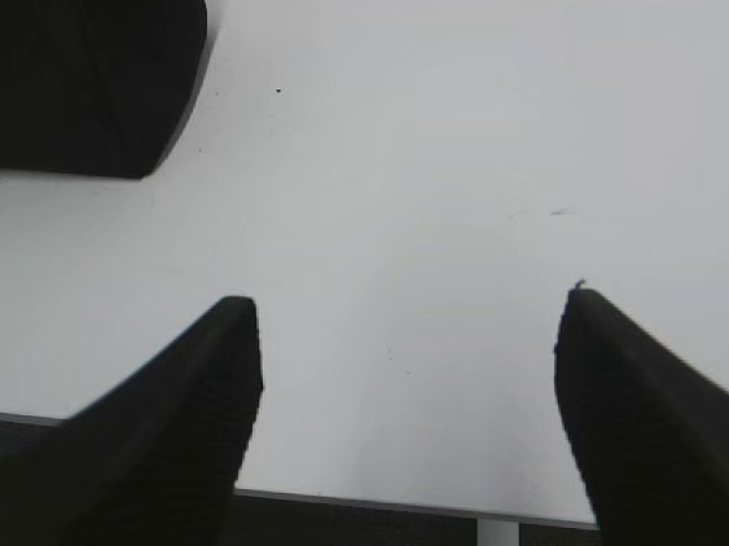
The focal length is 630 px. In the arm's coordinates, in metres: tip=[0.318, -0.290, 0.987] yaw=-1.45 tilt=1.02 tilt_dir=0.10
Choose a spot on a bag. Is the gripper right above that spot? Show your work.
Bag: at (92, 54)
Going straight down, the gripper lands at: (385, 533)
Offset right in the picture ≈ -0.167 m
Offset up in the picture ≈ 0.231 m
Picture right, in the arm's axes = (cos(yaw), sin(yaw)) = (cos(-1.45), sin(-1.45)) = (0.121, -0.993)
Picture up, in the arm's axes = (-sin(yaw), cos(yaw)) = (0.993, 0.121)
Move = offset right * picture right + offset up * picture up = -0.167 * (0.121, -0.993) + 0.231 * (0.993, 0.121) = (0.209, 0.194) m
Goal = tip + move = (0.318, -0.290) + (0.209, 0.194) = (0.527, -0.096) m
Distance to move = sqrt(0.209^2 + 0.194^2) = 0.285 m
Lined up (within 0.02 m)? 0.285 >= 0.02, so no
